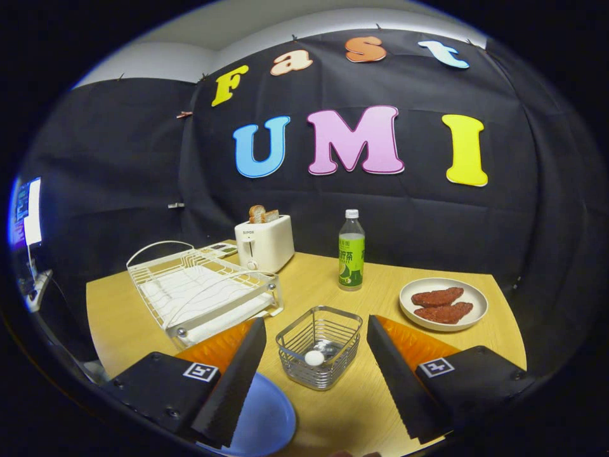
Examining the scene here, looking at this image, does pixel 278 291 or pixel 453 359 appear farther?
pixel 278 291

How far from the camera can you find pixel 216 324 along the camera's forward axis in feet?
1.018

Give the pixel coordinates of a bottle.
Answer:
(351, 251)

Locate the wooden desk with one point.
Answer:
[350, 406]

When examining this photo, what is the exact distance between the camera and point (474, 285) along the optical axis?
37.5cm

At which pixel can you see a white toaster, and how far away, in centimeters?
(264,242), 53.7 centimeters

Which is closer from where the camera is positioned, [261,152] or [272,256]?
[272,256]

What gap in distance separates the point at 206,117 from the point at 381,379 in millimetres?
1377

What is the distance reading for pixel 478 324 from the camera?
0.762 feet

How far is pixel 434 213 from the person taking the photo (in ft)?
1.872

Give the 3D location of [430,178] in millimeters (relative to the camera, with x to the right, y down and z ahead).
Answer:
(395, -189, 556)

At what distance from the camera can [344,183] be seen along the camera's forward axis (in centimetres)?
68.1

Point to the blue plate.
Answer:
(268,422)

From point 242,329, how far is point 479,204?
0.736 metres

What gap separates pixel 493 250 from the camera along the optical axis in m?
0.491

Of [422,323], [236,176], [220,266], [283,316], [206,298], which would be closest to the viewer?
[422,323]

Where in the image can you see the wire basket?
(320, 346)

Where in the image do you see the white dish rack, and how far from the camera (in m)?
[201, 293], 0.430 m

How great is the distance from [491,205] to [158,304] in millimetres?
1001

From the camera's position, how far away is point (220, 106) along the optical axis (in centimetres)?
87.6

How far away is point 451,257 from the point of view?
566mm

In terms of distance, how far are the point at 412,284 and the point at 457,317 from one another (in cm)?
14.9

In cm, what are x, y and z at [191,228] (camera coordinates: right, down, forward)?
(-64.3, -0.4, 106.4)
